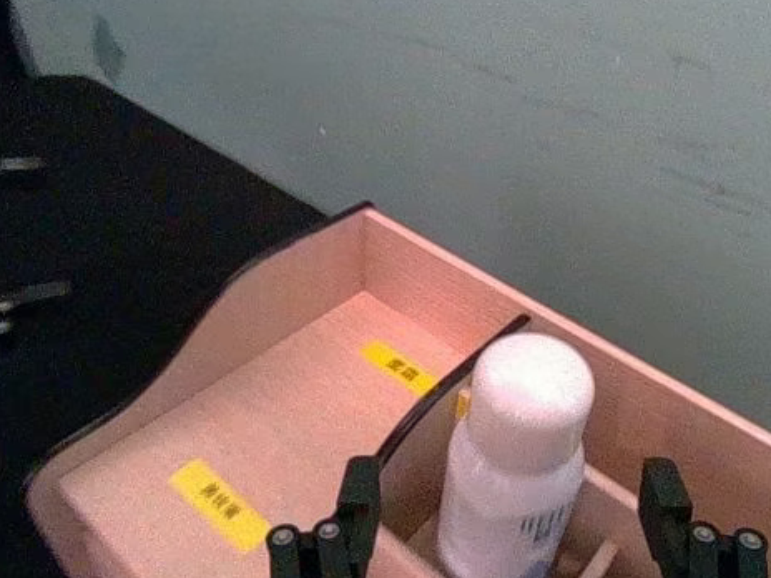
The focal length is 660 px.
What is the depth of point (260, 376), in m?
0.315
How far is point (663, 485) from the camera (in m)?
0.151
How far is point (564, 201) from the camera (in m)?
0.416
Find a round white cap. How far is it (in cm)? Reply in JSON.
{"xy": [530, 386], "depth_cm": 18.1}
